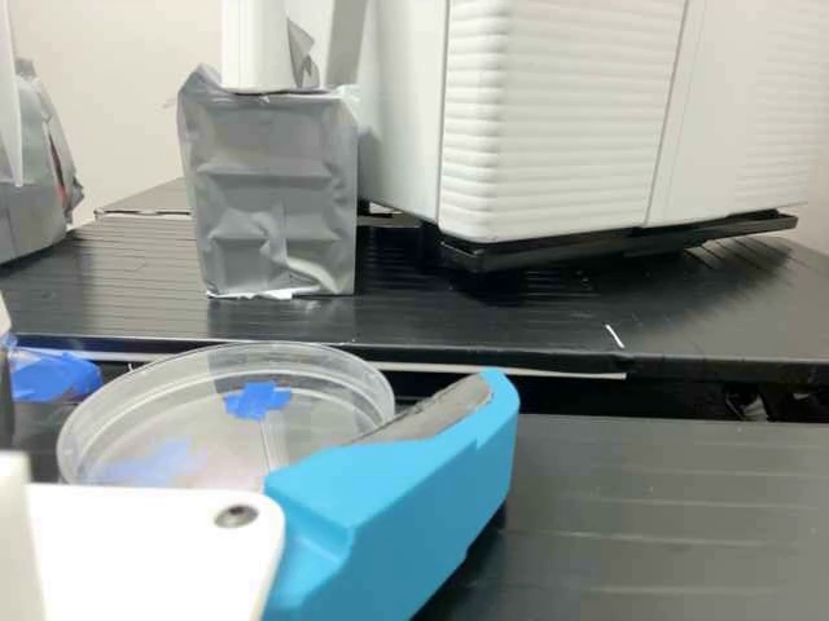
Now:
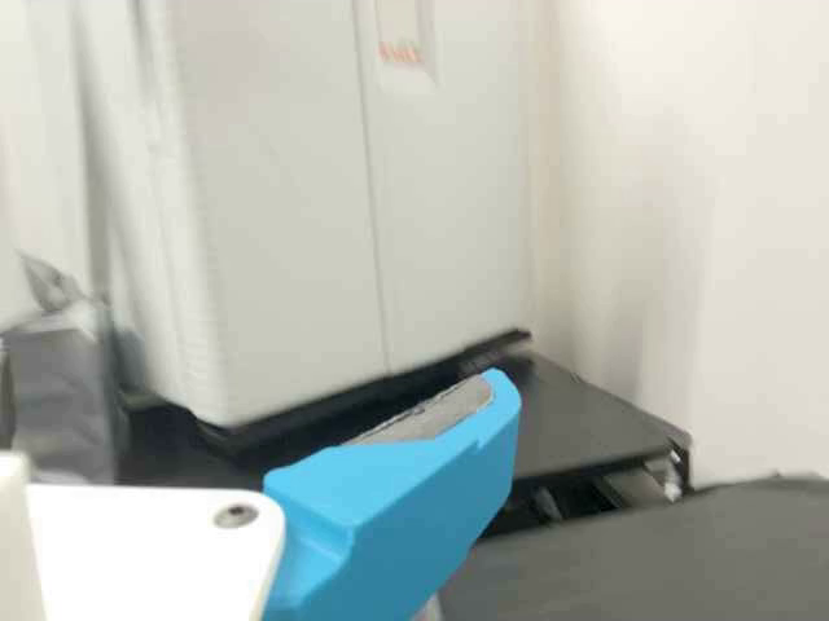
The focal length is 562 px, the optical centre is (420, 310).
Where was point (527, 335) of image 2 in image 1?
[789, 219]
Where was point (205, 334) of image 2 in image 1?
[478, 132]
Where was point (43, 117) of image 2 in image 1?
out of view
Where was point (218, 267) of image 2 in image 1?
[511, 49]
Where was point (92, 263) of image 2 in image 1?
[335, 56]
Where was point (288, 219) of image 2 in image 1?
[595, 1]
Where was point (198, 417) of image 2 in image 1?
[444, 231]
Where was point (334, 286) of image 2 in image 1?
[620, 103]
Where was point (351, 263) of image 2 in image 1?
[645, 77]
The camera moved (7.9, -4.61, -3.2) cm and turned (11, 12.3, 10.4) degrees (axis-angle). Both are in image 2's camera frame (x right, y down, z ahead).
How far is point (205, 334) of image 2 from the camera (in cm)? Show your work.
Match in image 1: (478, 132)
Lens distortion: small
Corrected for the turn = (478, 132) rotated by (-11, -12.3, -10.4) degrees = (335, 248)
Parallax in x = 335 - 205 = 130 px
Pixels from centre = 335 - 420 = -85 px
Depth = (focal length * move right - pixels from centre * move ahead) / parallax = (562 * 7.9 - (-85) * (-3.2)) / 130 = (4439.8 - 272) / 130 = 4167.8 / 130 = 32.1 cm
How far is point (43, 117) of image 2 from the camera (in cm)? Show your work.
Match in image 1: out of view, so can't triangulate
Estimated depth ≈ 43.7 cm
